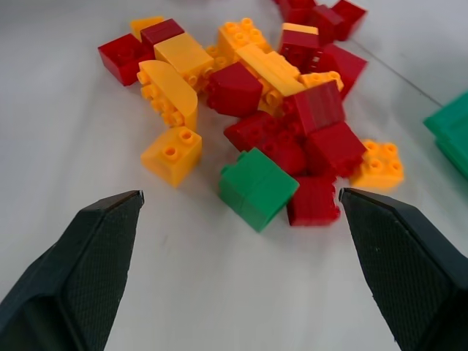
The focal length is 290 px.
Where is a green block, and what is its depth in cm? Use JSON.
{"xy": [272, 194], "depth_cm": 17.2}
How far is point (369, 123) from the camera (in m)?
0.246
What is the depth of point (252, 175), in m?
0.177
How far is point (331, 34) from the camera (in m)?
0.266
